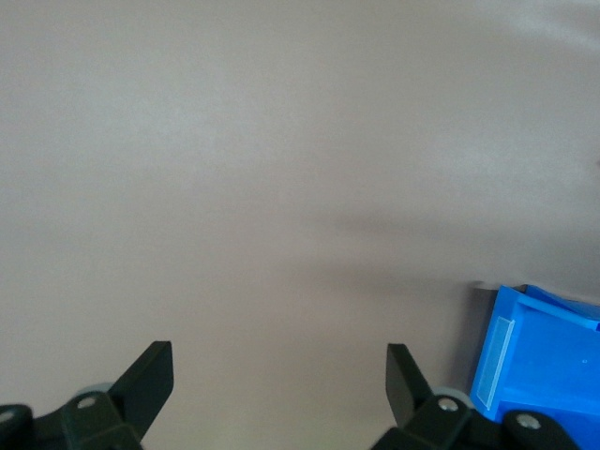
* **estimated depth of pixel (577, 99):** 57.3 cm
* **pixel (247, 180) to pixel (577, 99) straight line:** 54.0 cm
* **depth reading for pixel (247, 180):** 58.9 cm
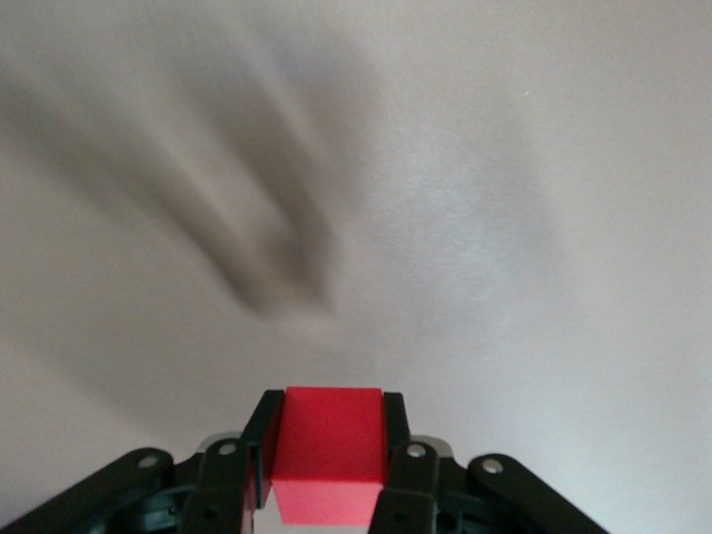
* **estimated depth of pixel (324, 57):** 14.3 cm
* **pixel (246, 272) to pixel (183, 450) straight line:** 13.6 cm
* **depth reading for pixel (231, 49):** 14.0 cm
